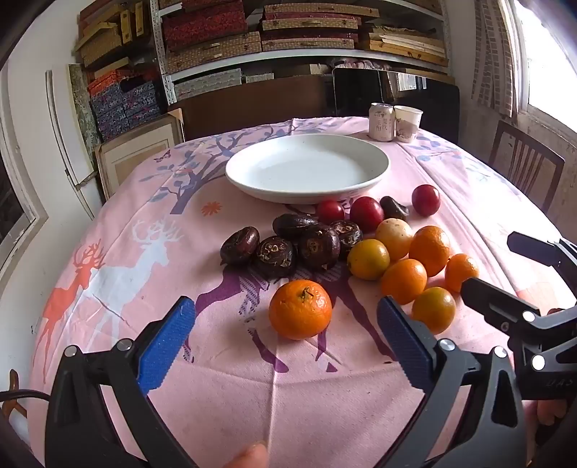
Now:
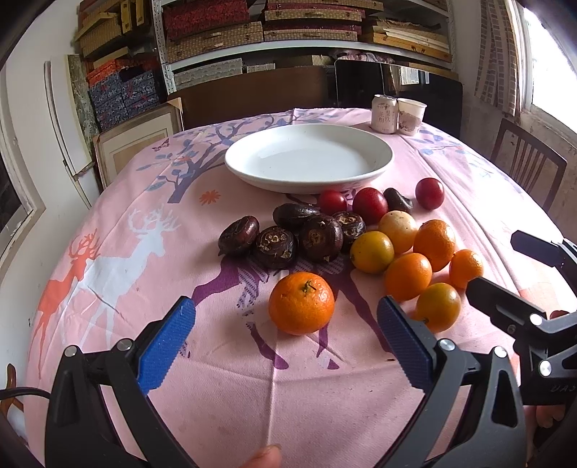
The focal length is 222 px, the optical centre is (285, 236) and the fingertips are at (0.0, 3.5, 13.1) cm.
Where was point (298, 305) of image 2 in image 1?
[296, 311]
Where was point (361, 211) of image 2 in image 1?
[358, 219]
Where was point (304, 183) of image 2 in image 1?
[302, 194]
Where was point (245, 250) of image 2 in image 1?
[246, 259]
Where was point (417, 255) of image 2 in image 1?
[412, 261]
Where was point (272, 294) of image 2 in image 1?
[272, 301]
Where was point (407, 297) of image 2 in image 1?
[403, 301]
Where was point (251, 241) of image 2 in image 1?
[252, 251]
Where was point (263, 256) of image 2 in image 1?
[263, 265]
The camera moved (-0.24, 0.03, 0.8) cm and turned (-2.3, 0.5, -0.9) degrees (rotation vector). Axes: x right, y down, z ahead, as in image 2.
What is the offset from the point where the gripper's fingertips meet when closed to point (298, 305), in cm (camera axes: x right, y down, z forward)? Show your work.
Same point in image 1: (296, 311)
Lens distortion: small
Without the rotation = (296, 311) rotated by (2.3, -0.5, 0.9) degrees = (293, 301)
Parallax in x = 293 - 298 = -5 px, too small to triangulate
Estimated depth ~ 13.3 cm
Right of the camera ~ 0.8 cm
Down from the camera ~ 4.3 cm
From the fingertips = (right, down, depth) - fingertips = (0.8, 4.3, 13.3) - (0.0, 3.5, 13.1) = (0.8, 0.8, 0.2) cm
Would the fingertips close on that exact spot? yes
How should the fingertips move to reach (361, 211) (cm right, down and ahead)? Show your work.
Same point in image 1: (358, 219)
Lens distortion: small
Without the rotation = (358, 219) rotated by (2.3, -0.5, 0.9) degrees = (356, 211)
Parallax in x = 356 - 361 = -5 px, too small to triangulate
Estimated depth ~ 21.6 cm
Right of the camera ~ 7.7 cm
Down from the camera ~ -2.6 cm
From the fingertips = (right, down, depth) - fingertips = (7.7, -2.6, 21.6) - (0.0, 3.5, 13.1) = (7.7, -6.1, 8.5) cm
Would the fingertips close on that exact spot? no
